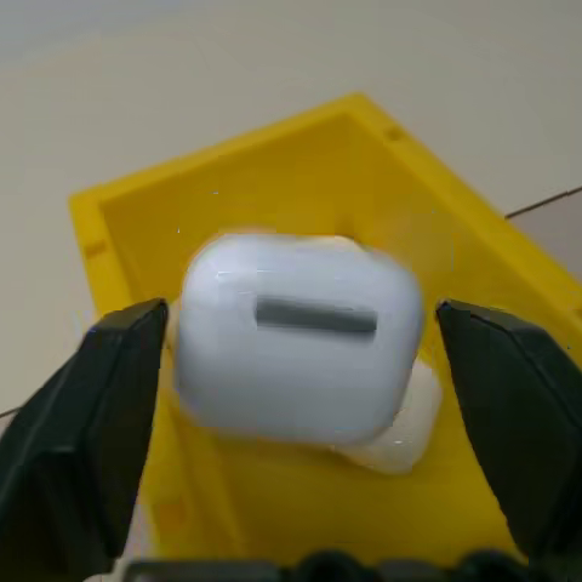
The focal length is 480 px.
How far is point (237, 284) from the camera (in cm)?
9.0
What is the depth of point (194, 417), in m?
0.097
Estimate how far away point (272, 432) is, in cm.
9.5
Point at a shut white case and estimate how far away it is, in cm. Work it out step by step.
Pixel: (294, 347)
Endpoints: (179, 328), (417, 349)
Size in the image = sqrt((417 - 179)^2 + (349 - 328)^2) = 239 px
Physical size ≈ 4.6 cm
Depth = focal length * physical size / size in the image = 480 * 4.6 / 239 = 9.2 cm
